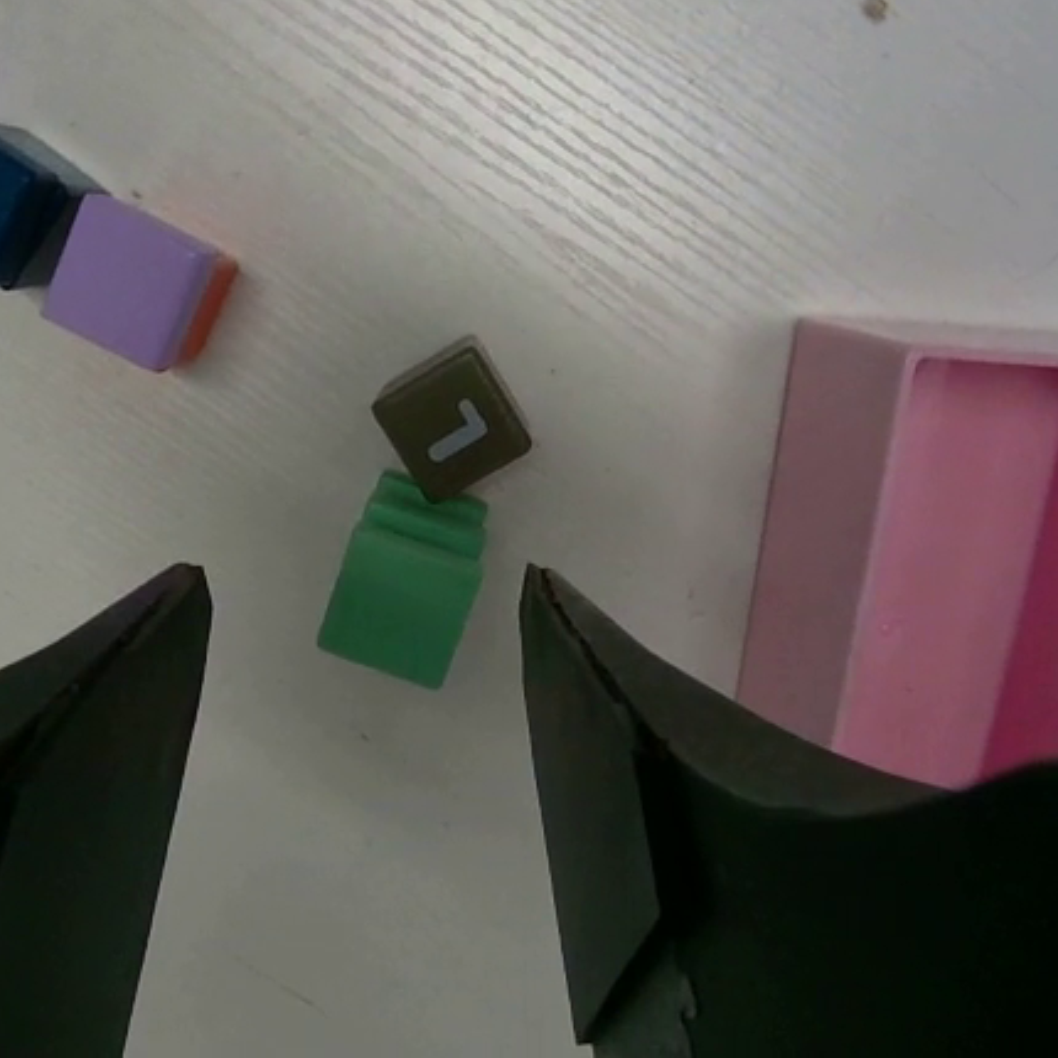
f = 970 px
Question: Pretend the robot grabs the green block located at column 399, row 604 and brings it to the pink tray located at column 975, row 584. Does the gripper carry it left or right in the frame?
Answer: right

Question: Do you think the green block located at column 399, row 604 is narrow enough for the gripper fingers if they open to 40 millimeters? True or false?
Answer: true

